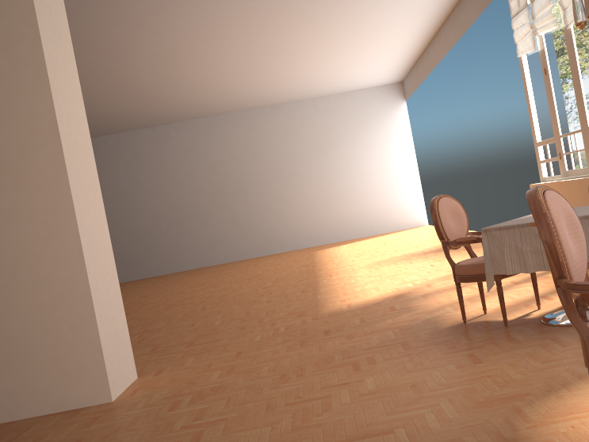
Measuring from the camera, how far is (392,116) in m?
19.1

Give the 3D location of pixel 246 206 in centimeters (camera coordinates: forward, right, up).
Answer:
(1928, -131, 40)

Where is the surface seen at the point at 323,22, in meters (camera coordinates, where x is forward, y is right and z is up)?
(11.60, 0.47, 3.27)

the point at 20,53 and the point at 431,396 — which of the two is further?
the point at 20,53

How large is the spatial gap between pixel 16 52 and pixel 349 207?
589 inches

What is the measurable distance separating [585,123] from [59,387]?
18.4ft

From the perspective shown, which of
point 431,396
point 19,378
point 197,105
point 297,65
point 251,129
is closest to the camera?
point 431,396

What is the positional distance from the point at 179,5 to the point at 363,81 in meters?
9.08

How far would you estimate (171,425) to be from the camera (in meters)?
3.78

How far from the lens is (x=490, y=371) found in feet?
11.8

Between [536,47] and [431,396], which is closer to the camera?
[431,396]

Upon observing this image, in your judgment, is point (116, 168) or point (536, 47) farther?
point (116, 168)

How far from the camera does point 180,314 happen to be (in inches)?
355

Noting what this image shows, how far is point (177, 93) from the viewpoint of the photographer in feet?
50.6

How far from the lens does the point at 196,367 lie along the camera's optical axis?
5.27 metres

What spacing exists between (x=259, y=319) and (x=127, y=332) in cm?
207

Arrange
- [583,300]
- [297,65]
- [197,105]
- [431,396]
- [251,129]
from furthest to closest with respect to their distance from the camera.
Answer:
1. [251,129]
2. [197,105]
3. [297,65]
4. [583,300]
5. [431,396]

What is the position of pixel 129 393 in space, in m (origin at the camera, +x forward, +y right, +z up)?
(4.82, -1.11, -1.17)

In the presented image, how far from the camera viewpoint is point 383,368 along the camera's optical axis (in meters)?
4.09

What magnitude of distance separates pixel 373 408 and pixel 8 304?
103 inches

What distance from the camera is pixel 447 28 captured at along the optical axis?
12857mm

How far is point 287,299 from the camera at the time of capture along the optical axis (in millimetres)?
8425

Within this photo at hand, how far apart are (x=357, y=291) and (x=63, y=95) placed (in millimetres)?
4079
